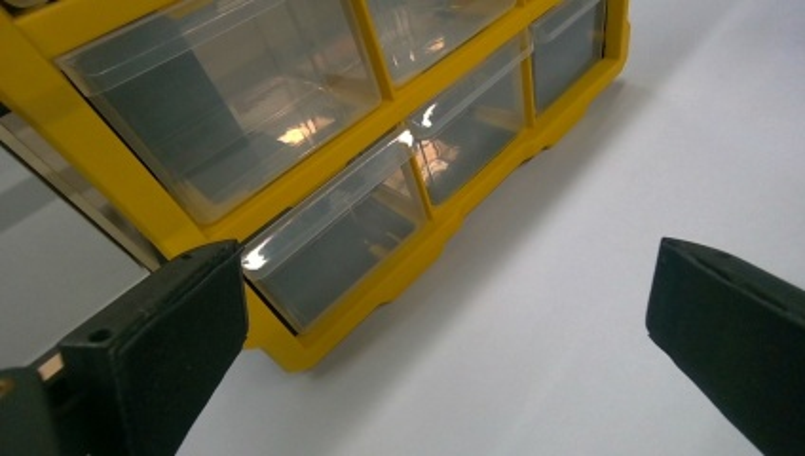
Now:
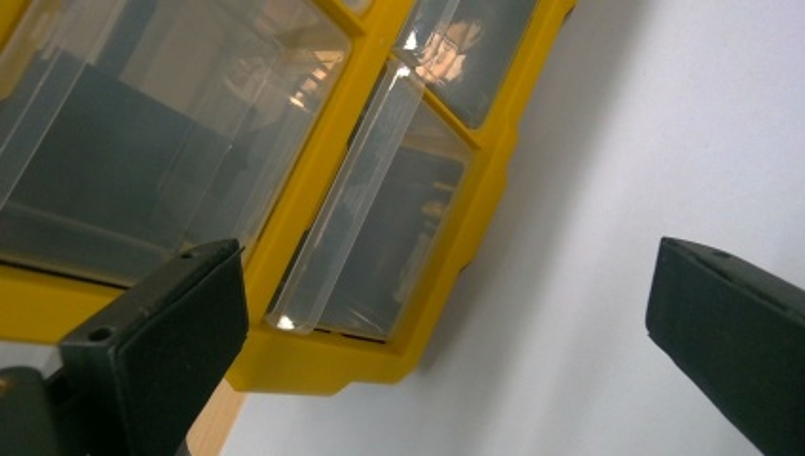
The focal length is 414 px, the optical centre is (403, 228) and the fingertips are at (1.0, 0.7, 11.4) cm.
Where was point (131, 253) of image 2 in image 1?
[151, 163]
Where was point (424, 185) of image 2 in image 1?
[379, 229]
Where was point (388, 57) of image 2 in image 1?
[399, 122]
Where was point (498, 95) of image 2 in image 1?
[458, 191]
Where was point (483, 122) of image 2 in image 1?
[441, 203]
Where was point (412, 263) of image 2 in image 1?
[342, 285]
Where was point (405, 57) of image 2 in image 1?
[412, 128]
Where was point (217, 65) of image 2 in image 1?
[265, 77]
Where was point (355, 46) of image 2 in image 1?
[383, 105]
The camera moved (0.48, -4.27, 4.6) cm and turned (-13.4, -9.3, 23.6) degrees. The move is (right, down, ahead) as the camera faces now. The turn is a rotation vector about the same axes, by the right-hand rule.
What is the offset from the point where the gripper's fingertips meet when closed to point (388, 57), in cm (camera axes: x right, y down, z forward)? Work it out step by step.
In image 1: (399, 122)
Lens distortion: small
With the camera's turn undone = (399, 122) rotated by (13.4, 9.3, -23.6) degrees = (400, 10)
Parallax in y = 10 - 57 = -47 px
Pixels from centre = 10 - 228 = -218 px
Depth = (focal length · move down - pixels from centre · move ahead) / parallax = (414 · (-4.27) - (-218) · 4.6) / (-47) = (-1767.78 - (-1002.8)) / (-47) = -764.98 / (-47) = 16.3 cm
Right of the camera = (x - centre x) · depth / focal length = (388 - 403) · 16.3 / 414 = -0.6 cm
Down from the camera = (y - centre y) · depth / focal length = (57 - 228) · 16.3 / 414 = -6.7 cm
Offset = (right, down, depth) - fingertips = (-0.6, -6.7, 16.3) - (1.0, 0.7, 11.4) = (-1.6, -7.4, 4.9) cm
Between the fingers? no
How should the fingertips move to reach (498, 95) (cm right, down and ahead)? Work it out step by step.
In image 1: (458, 191)
Lens distortion: small
With the camera's turn undone = (458, 191) rotated by (13.4, 9.3, -23.6) degrees = (490, 53)
Parallax in y = 53 - 95 = -42 px
Pixels from centre = 53 - 228 = -175 px
Depth = (focal length · move down - pixels from centre · move ahead) / parallax = (414 · (-4.27) - (-175) · 4.6) / (-42) = (-1767.78 - (-805)) / (-42) = -962.78 / (-42) = 22.9 cm
Right of the camera = (x - centre x) · depth / focal length = (498 - 403) · 22.9 / 414 = 5.3 cm
Down from the camera = (y - centre y) · depth / focal length = (95 - 228) · 22.9 / 414 = -7.4 cm
Offset = (right, down, depth) - fingertips = (5.3, -7.4, 22.9) - (1.0, 0.7, 11.4) = (4.3, -8.1, 11.5) cm
Between the fingers? no
